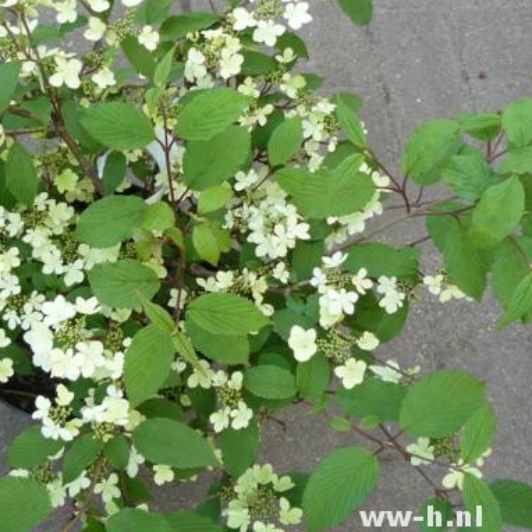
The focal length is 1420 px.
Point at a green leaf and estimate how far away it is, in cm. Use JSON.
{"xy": [329, 188], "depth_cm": 76.3}
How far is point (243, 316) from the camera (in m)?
0.752
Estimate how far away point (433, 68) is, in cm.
128.7
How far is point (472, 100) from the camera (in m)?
1.265
